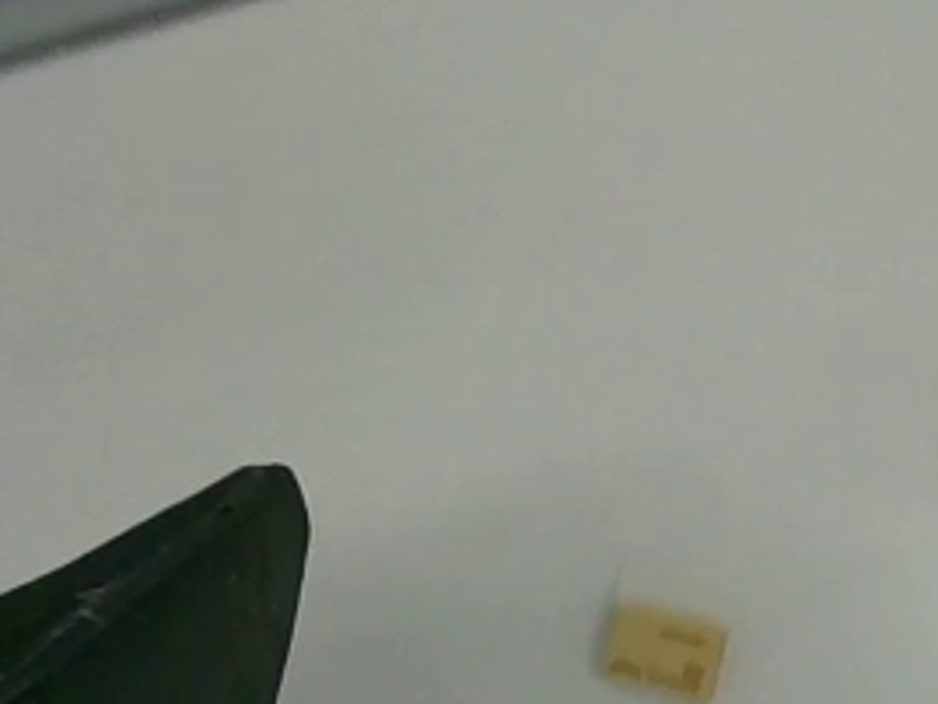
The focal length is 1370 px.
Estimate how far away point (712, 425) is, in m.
0.414
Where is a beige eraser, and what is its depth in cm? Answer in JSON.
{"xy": [656, 649], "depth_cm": 39.4}
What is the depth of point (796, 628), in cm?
40.1
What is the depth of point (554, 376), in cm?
42.4
